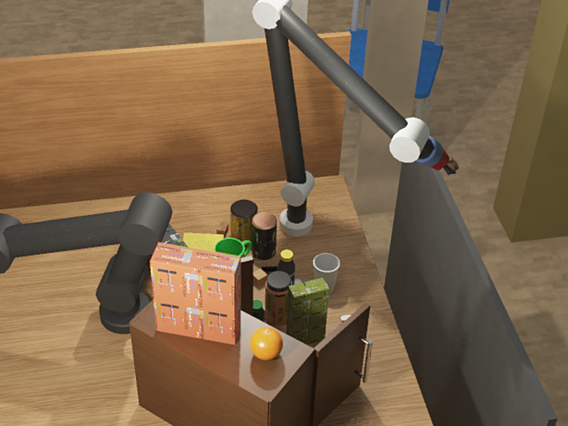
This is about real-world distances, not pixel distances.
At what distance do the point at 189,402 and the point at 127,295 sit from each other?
1.133ft

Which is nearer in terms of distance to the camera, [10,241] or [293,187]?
[10,241]

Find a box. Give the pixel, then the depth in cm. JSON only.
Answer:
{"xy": [196, 293], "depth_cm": 194.1}

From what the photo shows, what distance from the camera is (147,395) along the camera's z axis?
2195 mm

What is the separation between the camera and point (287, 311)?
2.41 meters

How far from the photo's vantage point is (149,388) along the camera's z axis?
2171 mm

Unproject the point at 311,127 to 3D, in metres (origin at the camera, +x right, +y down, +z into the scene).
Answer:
(0.079, -0.251, 2.843)

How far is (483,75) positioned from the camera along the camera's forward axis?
16.211ft

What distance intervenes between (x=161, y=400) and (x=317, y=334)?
43.1 cm

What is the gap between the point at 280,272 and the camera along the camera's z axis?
2389 mm

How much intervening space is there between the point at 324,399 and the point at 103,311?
61.4cm

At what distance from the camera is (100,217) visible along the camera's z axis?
7.253 feet

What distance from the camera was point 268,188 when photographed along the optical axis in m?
2.83

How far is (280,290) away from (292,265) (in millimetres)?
117

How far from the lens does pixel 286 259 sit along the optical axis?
7.977 feet

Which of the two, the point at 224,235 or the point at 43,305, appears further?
the point at 224,235

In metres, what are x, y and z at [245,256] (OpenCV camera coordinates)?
(-0.103, 0.115, 2.592)

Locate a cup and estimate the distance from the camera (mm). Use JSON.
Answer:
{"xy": [327, 268], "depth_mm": 2528}
